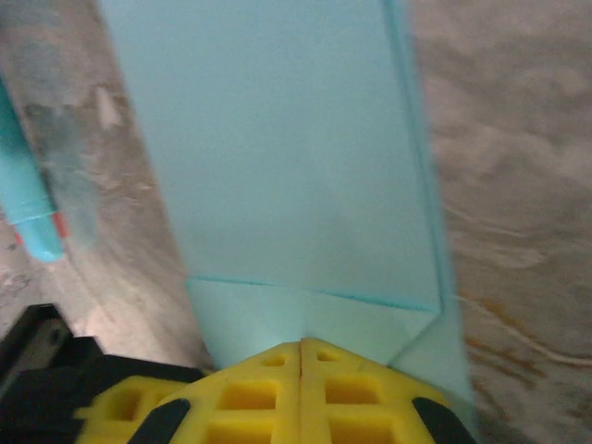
Q1. What is the distance between the camera and the turquoise stick at (27,195)? Use centimetres. Roughly is fine.
A1. 27 cm

Q2. please estimate depth for point (213,61)
Use centimetres. Roughly is fine.
A2. 9 cm

Q3. Find which of point (447,358) and point (211,179) lies farther from the camera.
A3. Point (211,179)

Q4. I wonder if point (47,90) is further away from the camera than point (228,265). Write 1 for yes and 0 for no.
A4. 1

Q5. Report the depth value at point (392,276). Use centimetres. Roughly is fine.
A5. 7 cm

Q6. Estimate the camera's range to point (493,323). Use centimetres. Roughly is fine.
A6. 6 cm

Q7. For the log: distance between point (228,265) and the turquoise stick at (27,195)? Use centimetres. Roughly is fine.
A7. 24 cm

Q8. I'm wondering how far point (392,276) is from point (211,179). Use centimetres. Roughly is fine.
A8. 6 cm

